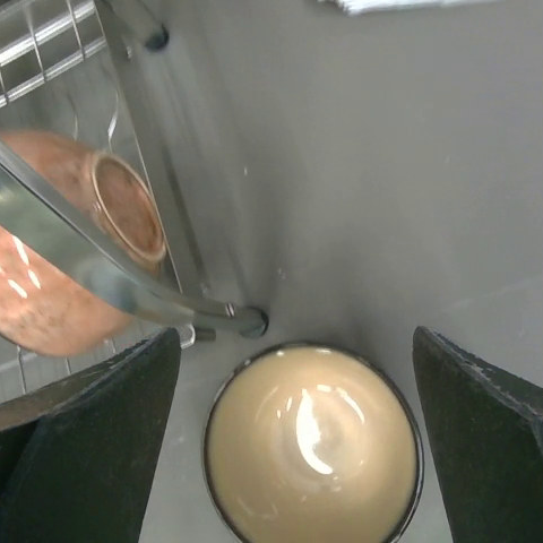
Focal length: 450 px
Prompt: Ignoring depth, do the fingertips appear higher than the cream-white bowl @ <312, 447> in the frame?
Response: Yes

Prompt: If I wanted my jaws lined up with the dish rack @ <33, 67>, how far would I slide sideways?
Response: Left 24.3 cm

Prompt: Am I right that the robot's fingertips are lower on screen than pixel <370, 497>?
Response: No

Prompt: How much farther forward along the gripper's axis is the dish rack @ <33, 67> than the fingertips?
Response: 32.1 cm

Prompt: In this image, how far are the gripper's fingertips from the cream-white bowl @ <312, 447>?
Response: 16.7 cm

